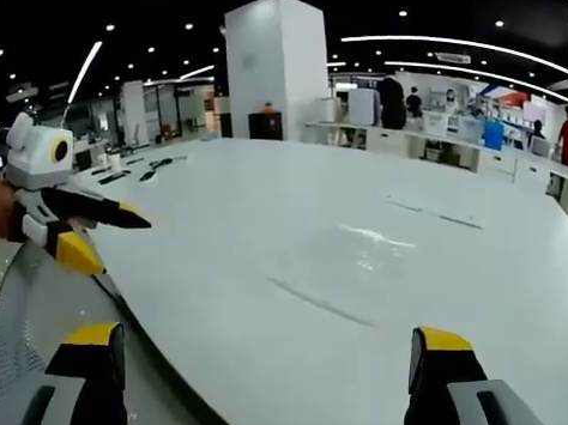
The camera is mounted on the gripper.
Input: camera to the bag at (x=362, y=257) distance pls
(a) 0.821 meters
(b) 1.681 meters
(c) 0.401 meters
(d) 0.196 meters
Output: (c) 0.401 meters
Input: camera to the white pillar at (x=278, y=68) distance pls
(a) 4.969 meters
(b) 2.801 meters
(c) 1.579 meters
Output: (b) 2.801 meters
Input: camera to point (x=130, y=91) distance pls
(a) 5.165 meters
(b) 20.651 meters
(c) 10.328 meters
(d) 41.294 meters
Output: (a) 5.165 meters
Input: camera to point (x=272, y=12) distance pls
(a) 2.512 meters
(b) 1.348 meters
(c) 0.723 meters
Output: (a) 2.512 meters
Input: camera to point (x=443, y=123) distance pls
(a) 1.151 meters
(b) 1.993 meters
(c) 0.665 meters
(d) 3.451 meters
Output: (b) 1.993 meters
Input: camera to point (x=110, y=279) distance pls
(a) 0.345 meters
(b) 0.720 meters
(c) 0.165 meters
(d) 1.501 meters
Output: (a) 0.345 meters
